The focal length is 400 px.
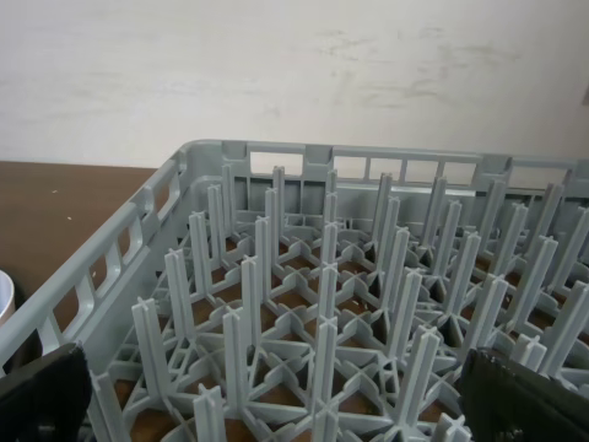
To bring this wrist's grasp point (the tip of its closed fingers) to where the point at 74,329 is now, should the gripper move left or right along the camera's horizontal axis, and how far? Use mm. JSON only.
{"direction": "left", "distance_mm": 132}

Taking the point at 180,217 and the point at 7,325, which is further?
the point at 180,217

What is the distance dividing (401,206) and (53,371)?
1.329 ft

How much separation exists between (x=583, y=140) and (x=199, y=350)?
0.597 metres

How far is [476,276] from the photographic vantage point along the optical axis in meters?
0.399

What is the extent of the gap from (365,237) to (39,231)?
383 millimetres

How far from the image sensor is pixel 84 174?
607 mm

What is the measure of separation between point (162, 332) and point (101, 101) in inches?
16.98

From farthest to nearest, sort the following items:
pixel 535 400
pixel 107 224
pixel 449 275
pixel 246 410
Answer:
pixel 449 275 > pixel 107 224 > pixel 246 410 > pixel 535 400

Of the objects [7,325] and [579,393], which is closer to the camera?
[7,325]

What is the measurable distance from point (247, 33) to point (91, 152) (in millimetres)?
316

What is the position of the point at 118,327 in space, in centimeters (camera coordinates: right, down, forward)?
(-12.9, 7.8, 28.5)

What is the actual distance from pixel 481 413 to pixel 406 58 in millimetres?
529

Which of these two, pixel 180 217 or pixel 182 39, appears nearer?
pixel 180 217

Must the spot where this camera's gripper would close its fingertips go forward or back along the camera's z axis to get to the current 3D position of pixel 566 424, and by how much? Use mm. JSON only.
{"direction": "back", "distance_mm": 30}

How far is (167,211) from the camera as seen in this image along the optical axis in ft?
1.222

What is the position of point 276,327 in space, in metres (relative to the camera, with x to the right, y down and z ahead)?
(-0.014, 0.083, 0.312)

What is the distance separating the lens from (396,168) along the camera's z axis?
600 mm

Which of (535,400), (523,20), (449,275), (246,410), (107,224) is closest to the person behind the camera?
(535,400)

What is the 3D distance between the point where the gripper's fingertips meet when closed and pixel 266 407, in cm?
17.7

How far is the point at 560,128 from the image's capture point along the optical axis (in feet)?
1.871

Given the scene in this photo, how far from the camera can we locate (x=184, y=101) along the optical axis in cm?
58.1

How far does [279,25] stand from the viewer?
525 mm

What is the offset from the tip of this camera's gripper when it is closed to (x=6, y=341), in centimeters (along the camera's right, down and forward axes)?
(-13.5, 2.4, 9.0)

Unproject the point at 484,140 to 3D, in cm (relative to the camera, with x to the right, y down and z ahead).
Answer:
(27.3, -11.6, 58.5)

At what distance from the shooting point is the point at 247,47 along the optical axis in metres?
0.541

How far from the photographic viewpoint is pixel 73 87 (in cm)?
57.9
